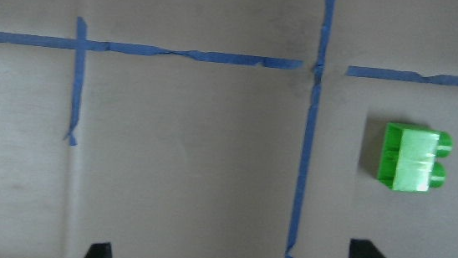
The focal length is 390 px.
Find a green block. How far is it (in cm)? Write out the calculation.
Location: (410, 168)
Opposite edges: (409, 191), (421, 127)
Apparent size = sqrt((421 - 409)^2 + (191 - 127)^2) = 65 px
Physical size: about 6.4 cm
Distance = focal length * physical size / apparent size = 390 * 6.4 / 65 = 38.4 cm
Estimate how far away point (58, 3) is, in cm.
37.3
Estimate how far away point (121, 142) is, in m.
0.40
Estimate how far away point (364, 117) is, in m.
0.40
